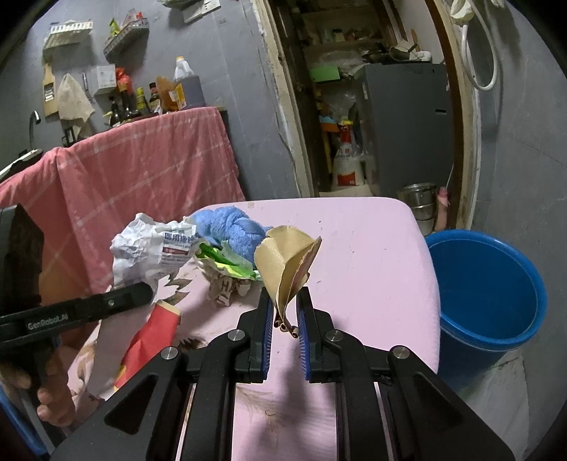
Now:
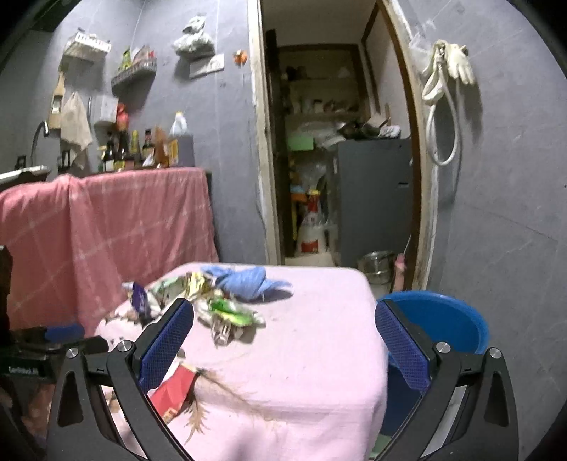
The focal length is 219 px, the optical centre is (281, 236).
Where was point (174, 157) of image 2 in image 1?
[182, 101]
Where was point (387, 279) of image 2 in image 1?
[430, 215]
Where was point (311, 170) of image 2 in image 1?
[340, 100]
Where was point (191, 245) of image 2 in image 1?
[210, 188]
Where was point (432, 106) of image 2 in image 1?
[464, 26]
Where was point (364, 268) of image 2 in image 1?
[405, 200]
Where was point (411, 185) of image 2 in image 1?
[450, 112]
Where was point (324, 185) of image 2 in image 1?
[355, 114]
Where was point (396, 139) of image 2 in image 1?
[428, 63]
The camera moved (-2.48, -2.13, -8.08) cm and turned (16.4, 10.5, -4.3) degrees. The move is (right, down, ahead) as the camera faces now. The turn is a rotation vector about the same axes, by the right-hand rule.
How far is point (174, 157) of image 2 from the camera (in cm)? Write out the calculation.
Same point in image 1: (182, 101)
Lens distortion: too large to triangulate
Depth by eye ≈ 70.2 cm
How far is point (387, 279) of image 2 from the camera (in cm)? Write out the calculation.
Same point in image 1: (430, 215)
Lens distortion: too large to triangulate
Depth by eye ≈ 104.8 cm
